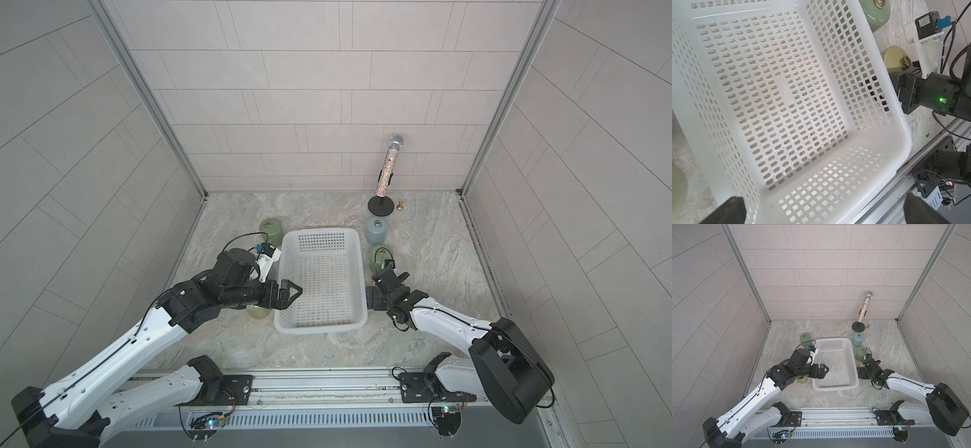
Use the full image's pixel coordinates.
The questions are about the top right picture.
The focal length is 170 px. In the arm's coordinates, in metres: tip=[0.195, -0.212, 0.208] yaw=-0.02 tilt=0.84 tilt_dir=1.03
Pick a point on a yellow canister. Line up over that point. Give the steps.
Yellow canister: at (894, 57)
Where the gripper would land: (763, 165)
Error right in the picture ≈ 0.218 m
Error up in the picture ≈ 0.184 m
Picture right, in the arm's axes = (cos(yaw), sin(yaw)) = (cos(-0.02), sin(-0.02)) = (1.000, -0.020)
Picture up, in the arm's axes = (-sin(yaw), cos(yaw)) = (0.020, 1.000)
Move = error right × picture right + error up × picture up = 0.218 × (1.000, -0.020) + 0.184 × (0.020, 1.000) = (0.222, 0.180) m
Goal = tip + move = (0.195, -0.212) + (0.222, 0.180) = (0.417, -0.032) m
Distance to move = √(0.222² + 0.180²) = 0.286 m
Lined up before moving (within 0.02 m)? 0.286 ≥ 0.02, so no
